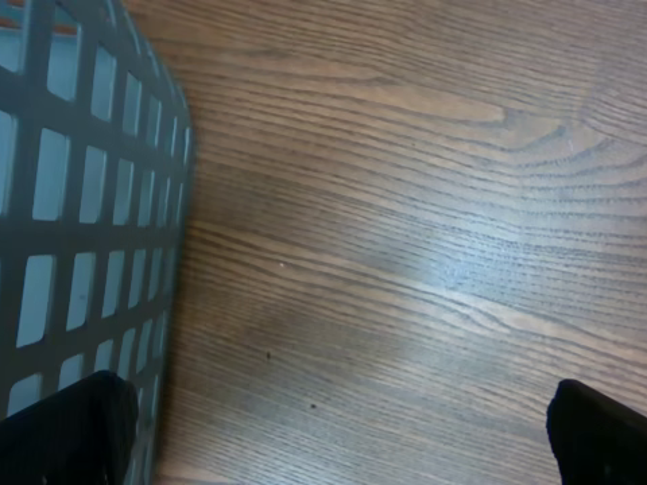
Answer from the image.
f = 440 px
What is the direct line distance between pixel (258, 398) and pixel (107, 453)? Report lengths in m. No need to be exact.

~0.21 metres

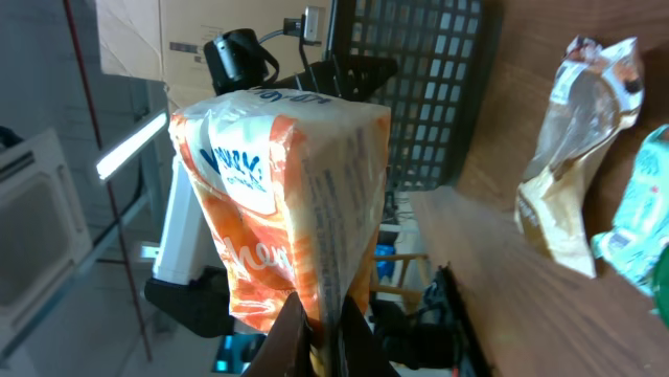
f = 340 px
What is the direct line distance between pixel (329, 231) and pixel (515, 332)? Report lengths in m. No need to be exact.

~0.45 metres

